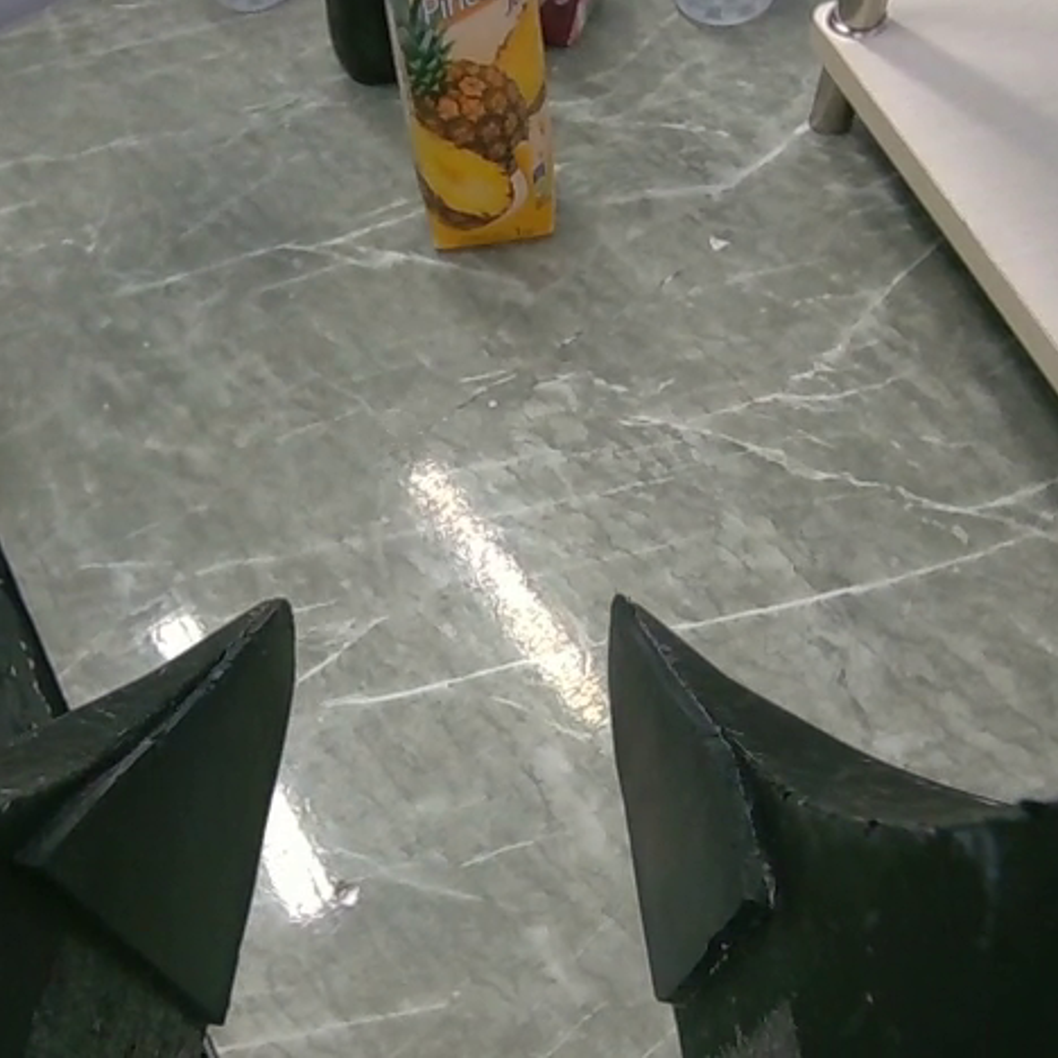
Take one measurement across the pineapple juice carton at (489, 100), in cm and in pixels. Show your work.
Physical size ≈ 6.8 cm
Edges: (407, 112), (543, 93)
Apparent size = √((543 - 407)² + (112 - 93)²) = 137 px
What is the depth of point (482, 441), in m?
0.46
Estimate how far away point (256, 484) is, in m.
0.46
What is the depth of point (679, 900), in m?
0.09
